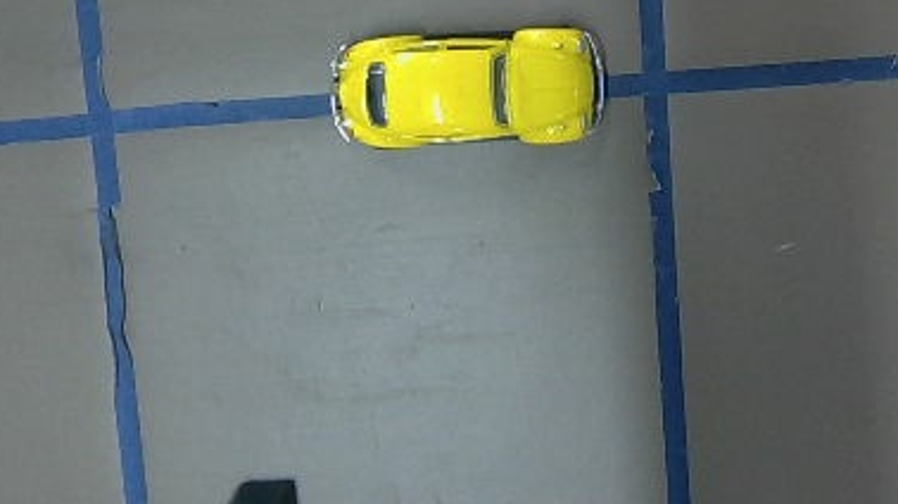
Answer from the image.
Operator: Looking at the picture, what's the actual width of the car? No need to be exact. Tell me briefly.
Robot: I'd estimate 4 cm.
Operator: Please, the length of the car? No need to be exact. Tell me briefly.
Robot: Somewhere around 11 cm.
